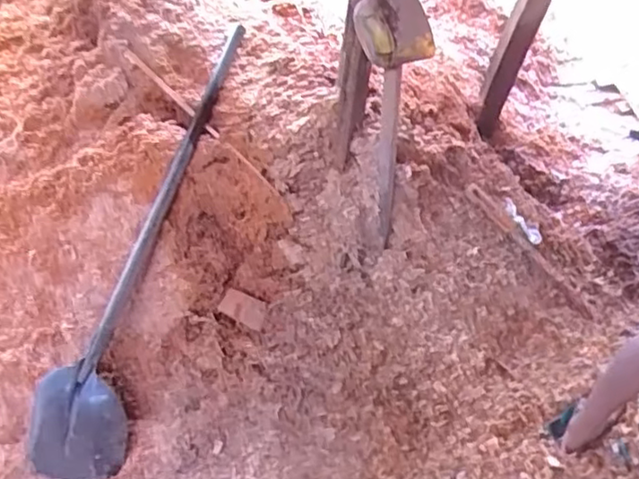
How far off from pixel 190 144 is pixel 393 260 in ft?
2.17

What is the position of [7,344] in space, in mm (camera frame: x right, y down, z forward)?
(-854, 287, 1735)

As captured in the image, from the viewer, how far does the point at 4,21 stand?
82.83 inches

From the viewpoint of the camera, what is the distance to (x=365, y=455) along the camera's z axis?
161.1 cm

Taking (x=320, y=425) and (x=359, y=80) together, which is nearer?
(x=320, y=425)

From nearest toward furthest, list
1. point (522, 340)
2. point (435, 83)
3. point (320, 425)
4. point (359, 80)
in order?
1. point (320, 425)
2. point (359, 80)
3. point (522, 340)
4. point (435, 83)

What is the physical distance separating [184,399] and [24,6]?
1377mm

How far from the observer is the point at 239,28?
1.93 meters

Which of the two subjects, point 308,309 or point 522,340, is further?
point 522,340

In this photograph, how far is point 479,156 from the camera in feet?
7.39

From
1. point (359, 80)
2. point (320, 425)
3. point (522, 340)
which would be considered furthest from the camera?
point (522, 340)

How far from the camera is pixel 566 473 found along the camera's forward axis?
162.6 cm

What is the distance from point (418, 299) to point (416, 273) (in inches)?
3.07

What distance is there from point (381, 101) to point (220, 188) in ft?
1.92

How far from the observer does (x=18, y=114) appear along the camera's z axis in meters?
1.97

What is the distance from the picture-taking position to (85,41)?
1903 mm

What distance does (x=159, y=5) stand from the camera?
1.90 meters

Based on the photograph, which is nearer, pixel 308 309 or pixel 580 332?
pixel 308 309

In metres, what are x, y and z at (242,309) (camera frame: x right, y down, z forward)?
(-0.211, 0.191, 1.738)

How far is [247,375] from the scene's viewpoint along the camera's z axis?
1662 mm

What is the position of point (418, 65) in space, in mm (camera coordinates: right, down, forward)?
(371, -654, 2397)

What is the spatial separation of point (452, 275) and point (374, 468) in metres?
0.63

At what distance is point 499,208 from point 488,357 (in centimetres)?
54.3
